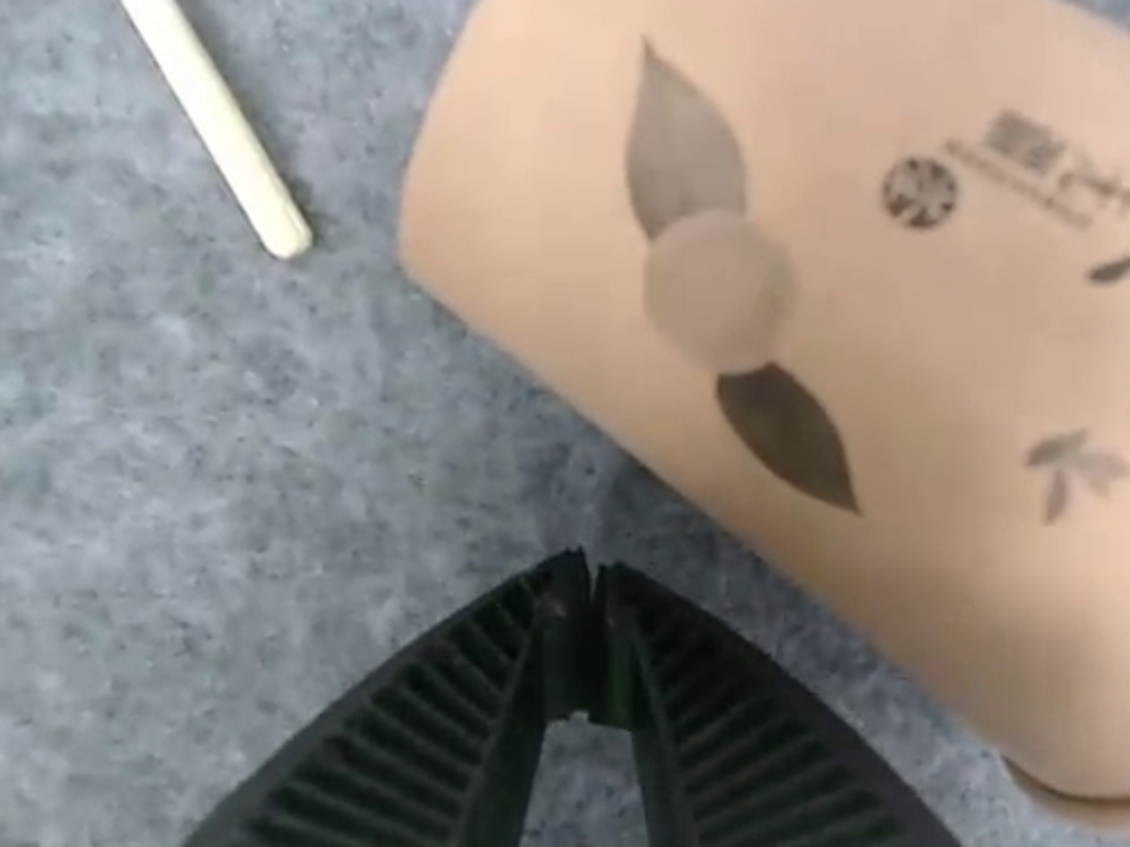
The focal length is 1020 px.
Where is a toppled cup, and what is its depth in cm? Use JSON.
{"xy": [940, 334], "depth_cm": 7.9}
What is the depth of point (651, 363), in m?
0.089
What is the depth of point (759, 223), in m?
0.081
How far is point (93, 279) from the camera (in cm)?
12.6
